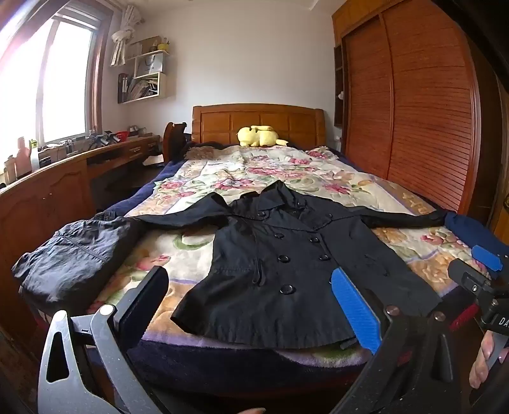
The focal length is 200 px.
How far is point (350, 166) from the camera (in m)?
1.289
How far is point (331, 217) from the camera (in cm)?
57.2
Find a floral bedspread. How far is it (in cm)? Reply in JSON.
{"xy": [184, 250], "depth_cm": 45.3}
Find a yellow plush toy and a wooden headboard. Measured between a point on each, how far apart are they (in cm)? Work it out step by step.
Yellow plush toy: pixel (264, 135), depth ≈ 165.3 cm
Wooden headboard: pixel (301, 125), depth ≈ 181.7 cm
Offset across the image ≈ 45.3 cm
Depth offset = 181.7 - 165.3 = 16.4 cm
Straight-line distance = sqrt(offset across the image^2 + depth offset^2) = sqrt(45.3^2 + 16.4^2) = 48.2 cm
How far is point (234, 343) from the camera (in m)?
0.211
